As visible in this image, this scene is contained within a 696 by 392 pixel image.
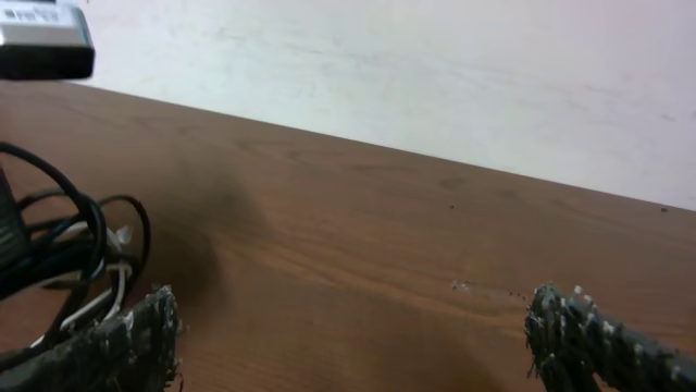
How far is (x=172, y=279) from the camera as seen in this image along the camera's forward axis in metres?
0.312

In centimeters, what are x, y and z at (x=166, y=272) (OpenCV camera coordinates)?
(-16.1, 7.1, 31.8)

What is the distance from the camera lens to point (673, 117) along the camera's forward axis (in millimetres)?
497

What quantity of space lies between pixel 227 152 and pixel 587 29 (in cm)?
53.4

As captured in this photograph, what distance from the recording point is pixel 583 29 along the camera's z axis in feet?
1.566

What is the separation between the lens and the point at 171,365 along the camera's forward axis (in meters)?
0.092

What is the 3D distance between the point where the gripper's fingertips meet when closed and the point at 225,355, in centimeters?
20.1

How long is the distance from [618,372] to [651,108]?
0.603 m

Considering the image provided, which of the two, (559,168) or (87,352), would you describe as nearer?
(87,352)

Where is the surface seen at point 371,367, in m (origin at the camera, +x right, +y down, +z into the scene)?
(0.020, 0.128, 0.261)

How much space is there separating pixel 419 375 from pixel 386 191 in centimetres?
26.4

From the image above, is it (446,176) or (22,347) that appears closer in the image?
(22,347)

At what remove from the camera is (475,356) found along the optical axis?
0.280m

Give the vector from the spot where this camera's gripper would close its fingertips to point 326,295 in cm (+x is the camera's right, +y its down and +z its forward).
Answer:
(-1.6, 5.6, 22.2)

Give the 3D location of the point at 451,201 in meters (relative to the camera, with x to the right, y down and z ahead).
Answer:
(0.146, 0.010, 0.483)

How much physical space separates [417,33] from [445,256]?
341 millimetres

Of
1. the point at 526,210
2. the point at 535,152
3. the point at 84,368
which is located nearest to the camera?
the point at 84,368

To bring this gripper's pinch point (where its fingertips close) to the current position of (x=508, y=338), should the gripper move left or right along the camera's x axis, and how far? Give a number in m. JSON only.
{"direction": "right", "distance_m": 0.139}

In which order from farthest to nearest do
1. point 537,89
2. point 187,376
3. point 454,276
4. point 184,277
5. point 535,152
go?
point 535,152, point 537,89, point 454,276, point 184,277, point 187,376

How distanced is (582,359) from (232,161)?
1.614 feet

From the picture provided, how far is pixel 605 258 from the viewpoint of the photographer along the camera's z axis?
1.351 feet

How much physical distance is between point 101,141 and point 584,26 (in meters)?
0.703

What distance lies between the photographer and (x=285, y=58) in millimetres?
594

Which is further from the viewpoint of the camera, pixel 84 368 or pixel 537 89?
pixel 537 89

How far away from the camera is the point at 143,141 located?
53.3 cm

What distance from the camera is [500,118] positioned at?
21.77 inches

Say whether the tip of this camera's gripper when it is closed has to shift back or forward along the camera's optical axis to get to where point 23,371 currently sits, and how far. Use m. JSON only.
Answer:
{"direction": "back", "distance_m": 0.037}
